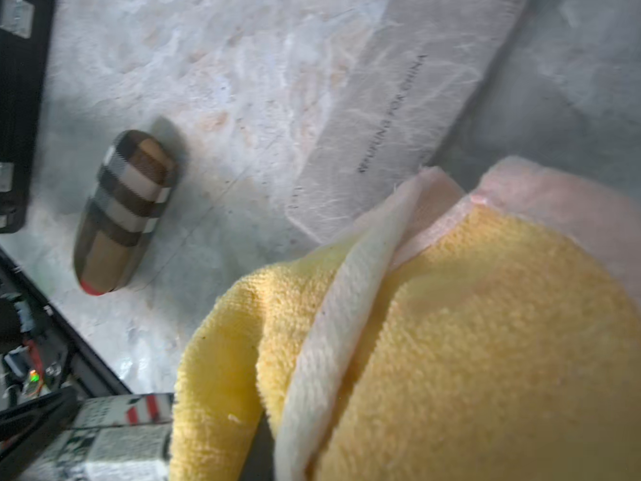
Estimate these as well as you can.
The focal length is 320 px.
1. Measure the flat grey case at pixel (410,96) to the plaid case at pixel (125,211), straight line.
0.25 metres
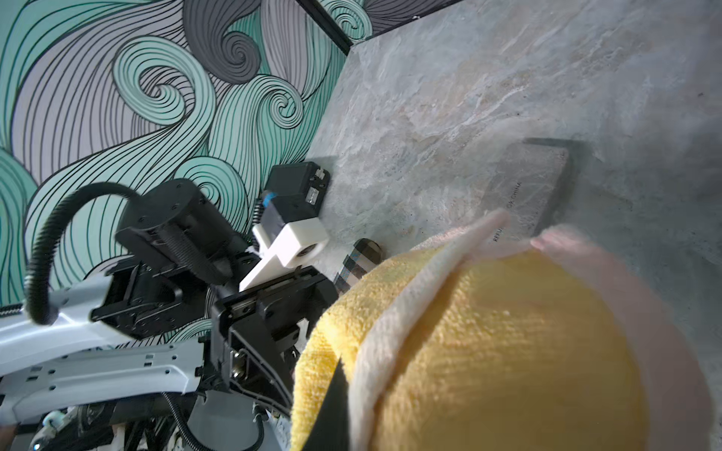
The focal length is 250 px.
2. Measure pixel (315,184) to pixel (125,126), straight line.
0.41 metres
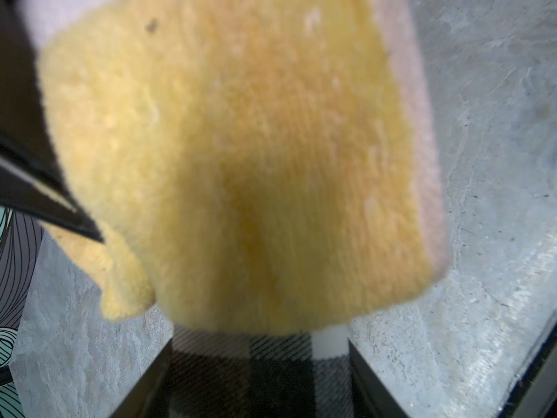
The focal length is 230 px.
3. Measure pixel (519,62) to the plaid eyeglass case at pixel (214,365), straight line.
0.24 metres
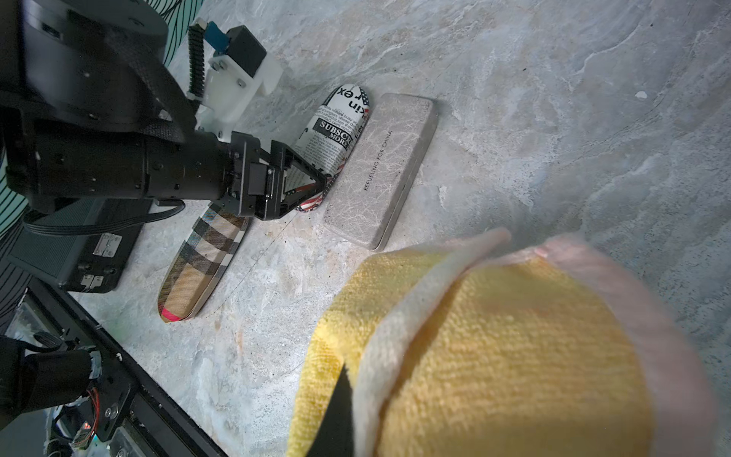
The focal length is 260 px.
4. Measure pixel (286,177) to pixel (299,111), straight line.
0.18 metres
